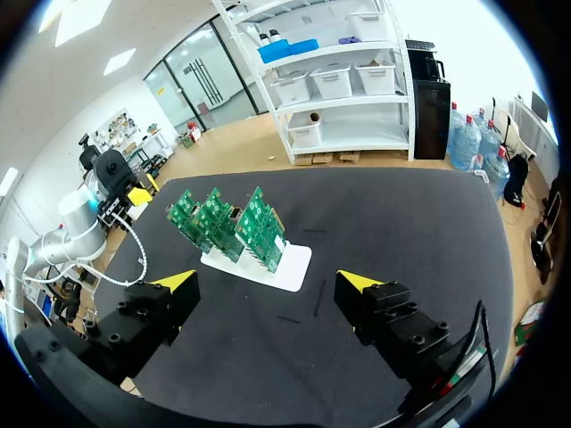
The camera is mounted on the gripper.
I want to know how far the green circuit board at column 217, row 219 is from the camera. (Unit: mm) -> 267
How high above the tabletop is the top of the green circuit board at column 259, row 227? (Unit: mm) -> 137
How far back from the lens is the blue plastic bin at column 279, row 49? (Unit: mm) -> 972
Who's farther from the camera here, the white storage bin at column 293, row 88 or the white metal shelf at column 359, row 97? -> white storage bin
